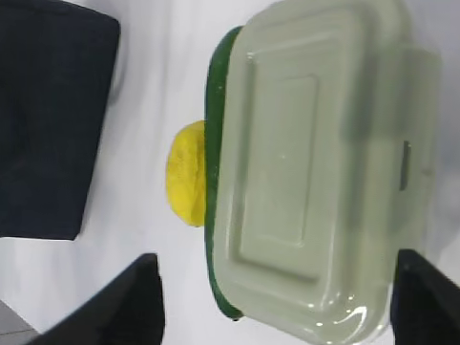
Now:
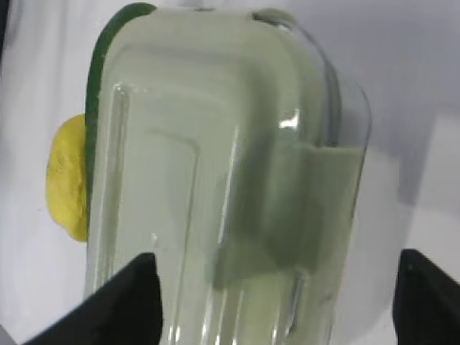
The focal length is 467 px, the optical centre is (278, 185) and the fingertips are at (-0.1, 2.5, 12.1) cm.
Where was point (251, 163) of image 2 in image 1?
[364, 72]
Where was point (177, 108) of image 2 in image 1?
[302, 53]
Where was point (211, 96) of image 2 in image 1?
[329, 33]
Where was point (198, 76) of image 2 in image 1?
[318, 24]
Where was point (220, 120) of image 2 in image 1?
[336, 49]
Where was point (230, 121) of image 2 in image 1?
[344, 46]
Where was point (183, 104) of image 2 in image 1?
[306, 48]
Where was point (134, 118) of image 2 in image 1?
[263, 76]
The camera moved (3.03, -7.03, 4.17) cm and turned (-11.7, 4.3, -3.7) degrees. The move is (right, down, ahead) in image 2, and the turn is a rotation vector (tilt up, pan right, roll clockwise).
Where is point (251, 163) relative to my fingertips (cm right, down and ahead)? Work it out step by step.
In image 1: (364, 72)
Lens distortion: small
Corrected for the turn = (364, 72) rotated by (11.7, -4.3, 3.7) degrees = (344, -28)
Parallax in y = -28 − 163 = -191 px
Pixels from centre = -28 − 185 = -213 px
Depth = (focal length × move down − pixels from centre × move ahead) ÷ parallax = (467 × (-7.03) − (-213) × 4.17) ÷ (-191) = (-3283.01 − (-888.21)) ÷ (-191) = -2394.8 ÷ (-191) = 12.5 cm
Right of the camera = (x − centre x) × depth ÷ focal length = (251 − 278) × 12.5 ÷ 467 = -0.7 cm
Down from the camera = (y − centre y) × depth ÷ focal length = (163 − 185) × 12.5 ÷ 467 = -0.6 cm
Offset = (right, down, depth) − fingertips = (-0.7, -0.6, 12.5) − (-0.1, 2.5, 12.1) = (-0.6, -3.1, 0.4) cm
Is that point where the fingertips would close? no
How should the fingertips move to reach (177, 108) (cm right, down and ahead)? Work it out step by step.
In image 1: (302, 53)
Lens distortion: small
Corrected for the turn = (302, 53) rotated by (11.7, -4.3, 3.7) degrees = (280, -57)
Parallax in y = -57 − 108 = -165 px
Pixels from centre = -57 − 185 = -242 px
Depth = (focal length × move down − pixels from centre × move ahead) ÷ parallax = (467 × (-7.03) − (-242) × 4.17) ÷ (-165) = (-3283.01 − (-1009.14)) ÷ (-165) = -2273.87 ÷ (-165) = 13.8 cm
Right of the camera = (x − centre x) × depth ÷ focal length = (177 − 278) × 13.8 ÷ 467 = -3.0 cm
Down from the camera = (y − centre y) × depth ÷ focal length = (108 − 185) × 13.8 ÷ 467 = -2.3 cm
Offset = (right, down, depth) − fingertips = (-3.0, -2.3, 13.8) − (-0.1, 2.5, 12.1) = (-2.9, -4.8, 1.7) cm
Is that point where the fingertips would close? no
